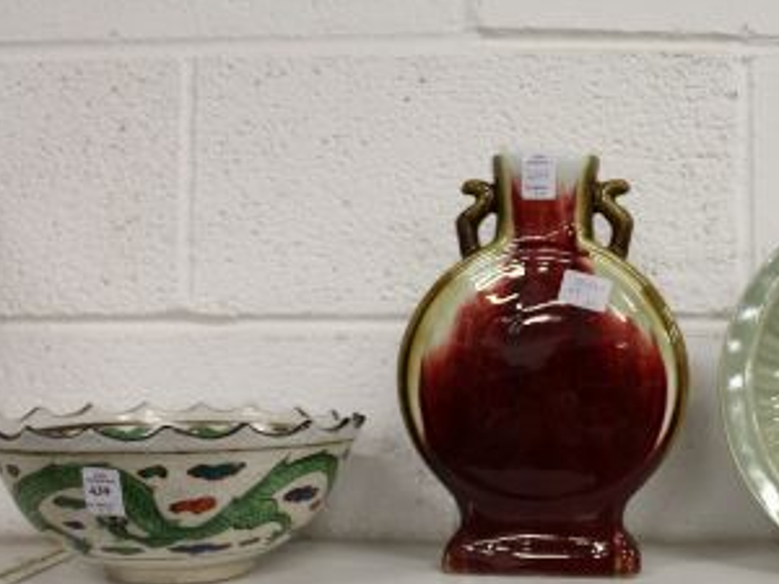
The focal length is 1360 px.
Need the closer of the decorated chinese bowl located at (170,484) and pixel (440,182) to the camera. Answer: The decorated chinese bowl located at (170,484).
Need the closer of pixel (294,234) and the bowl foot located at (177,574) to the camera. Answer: The bowl foot located at (177,574).
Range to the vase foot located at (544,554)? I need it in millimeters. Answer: 938 mm.
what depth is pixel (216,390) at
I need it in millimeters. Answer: 1078 mm.
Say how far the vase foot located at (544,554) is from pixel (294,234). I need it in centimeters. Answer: 33.5 cm.
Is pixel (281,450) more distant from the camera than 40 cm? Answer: Yes.
